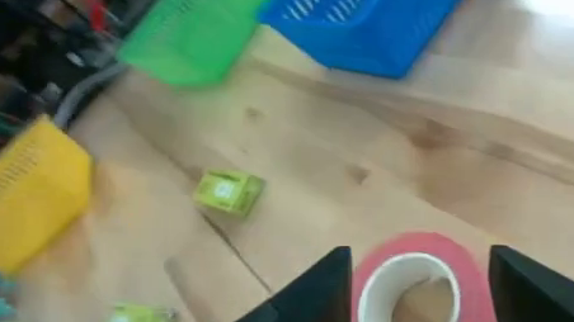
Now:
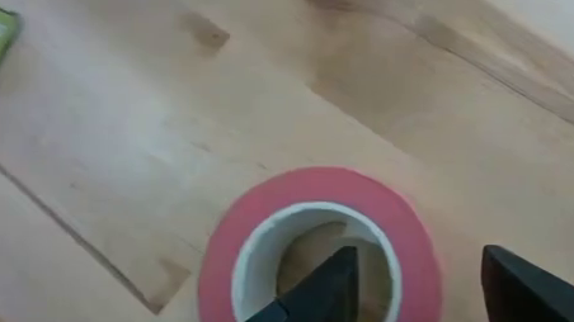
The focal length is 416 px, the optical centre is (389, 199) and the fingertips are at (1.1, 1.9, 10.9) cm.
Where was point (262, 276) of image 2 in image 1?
[379, 316]
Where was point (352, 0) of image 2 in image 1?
[443, 140]
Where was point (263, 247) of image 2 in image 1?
[378, 291]
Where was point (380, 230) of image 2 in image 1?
[448, 267]
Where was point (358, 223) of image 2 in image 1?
[436, 265]
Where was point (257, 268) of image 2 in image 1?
[374, 308]
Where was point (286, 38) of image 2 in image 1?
[402, 169]
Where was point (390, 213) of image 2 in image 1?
[455, 256]
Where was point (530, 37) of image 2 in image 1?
[565, 142]
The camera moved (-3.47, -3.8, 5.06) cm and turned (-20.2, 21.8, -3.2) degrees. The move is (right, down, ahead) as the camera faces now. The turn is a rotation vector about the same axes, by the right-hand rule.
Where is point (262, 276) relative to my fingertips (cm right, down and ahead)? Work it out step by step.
In image 1: (379, 316)
Lens distortion: small
With the camera's turn undone = (379, 316) rotated by (20.2, -21.8, 3.2) degrees = (210, 163)
Shift in y = 163 − 276 = -113 px
Pixels from centre = 163 − 199 = -36 px
Depth = (focal length × move down − pixels from centre × move ahead) ÷ shift = (416 × (-3.8) − (-36) × 5.06) ÷ (-113) = (-1580.8 − (-182.16)) ÷ (-113) = -1398.64 ÷ (-113) = 12.4 cm
Right of the camera = (x − centre x) × depth ÷ focal length = (262 − 389) × 12.4 ÷ 416 = -3.8 cm
Down from the camera = (y − centre y) × depth ÷ focal length = (276 − 199) × 12.4 ÷ 416 = 2.3 cm
From the fingertips = (right, down, depth) − fingertips = (-3.8, 2.3, 12.4) − (1.1, 1.9, 10.9) = (-4.9, 0.4, 1.5) cm
Between the fingers? maybe
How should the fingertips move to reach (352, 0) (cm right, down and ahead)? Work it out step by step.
In image 1: (443, 140)
Lens distortion: small
With the camera's turn undone = (443, 140) rotated by (20.2, -21.8, 3.2) degrees = (286, -31)
Shift in x = 286 − 352 = -66 px
Pixels from centre = 286 − 389 = -103 px
Depth = (focal length × move right − pixels from centre × move ahead) ÷ shift = (416 × (-3.47) − (-103) × 5.06) ÷ (-66) = (-1443.52 − (-521.18)) ÷ (-66) = -922.34 ÷ (-66) = 14.0 cm
Right of the camera = (x − centre x) × depth ÷ focal length = (352 − 389) × 14.0 ÷ 416 = -1.2 cm
Down from the camera = (y − centre y) × depth ÷ focal length = (0 − 199) × 14.0 ÷ 416 = -6.7 cm
From the fingertips = (right, down, depth) − fingertips = (-1.2, -6.7, 14.0) − (1.1, 1.9, 10.9) = (-2.3, -8.6, 3.1) cm
Between the fingers? no
